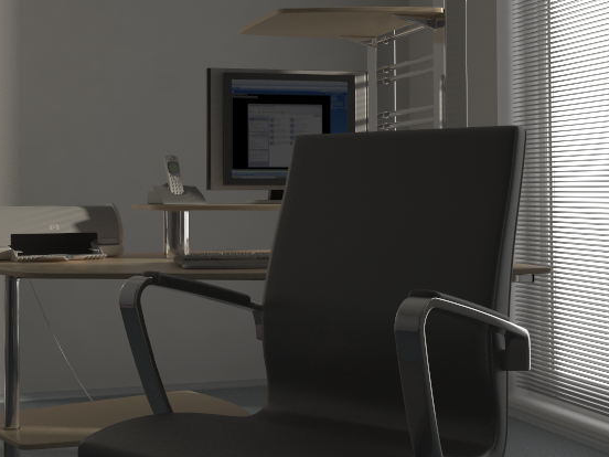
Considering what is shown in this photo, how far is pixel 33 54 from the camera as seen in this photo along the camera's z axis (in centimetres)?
429

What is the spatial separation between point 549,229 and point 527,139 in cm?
39

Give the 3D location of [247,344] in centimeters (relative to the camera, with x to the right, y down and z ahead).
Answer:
(-27, 55, 472)

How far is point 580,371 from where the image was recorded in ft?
13.4

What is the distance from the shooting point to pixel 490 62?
4.29 meters

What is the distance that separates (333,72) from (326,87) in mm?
59

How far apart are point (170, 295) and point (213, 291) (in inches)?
109

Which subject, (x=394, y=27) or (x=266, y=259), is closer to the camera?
(x=266, y=259)

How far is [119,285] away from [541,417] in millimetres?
1900

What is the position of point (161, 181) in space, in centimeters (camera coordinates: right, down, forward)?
(-67, -22, 453)

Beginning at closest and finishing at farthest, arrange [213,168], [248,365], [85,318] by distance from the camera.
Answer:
1. [213,168]
2. [85,318]
3. [248,365]

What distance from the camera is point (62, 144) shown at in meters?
4.36

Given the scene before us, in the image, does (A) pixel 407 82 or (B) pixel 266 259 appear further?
(A) pixel 407 82

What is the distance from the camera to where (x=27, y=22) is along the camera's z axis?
14.0ft

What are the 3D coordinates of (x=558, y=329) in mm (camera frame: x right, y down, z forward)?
(998, 394, 4000)

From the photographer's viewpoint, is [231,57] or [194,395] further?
[231,57]

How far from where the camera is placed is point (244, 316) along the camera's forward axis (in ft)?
15.4

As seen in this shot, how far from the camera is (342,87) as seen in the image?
3.08m

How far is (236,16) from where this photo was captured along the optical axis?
15.2ft

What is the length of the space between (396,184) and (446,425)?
1.46ft

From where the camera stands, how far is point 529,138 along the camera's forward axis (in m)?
4.16

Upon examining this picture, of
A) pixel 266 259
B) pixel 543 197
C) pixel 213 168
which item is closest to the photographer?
pixel 266 259

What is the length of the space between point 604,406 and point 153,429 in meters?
2.61
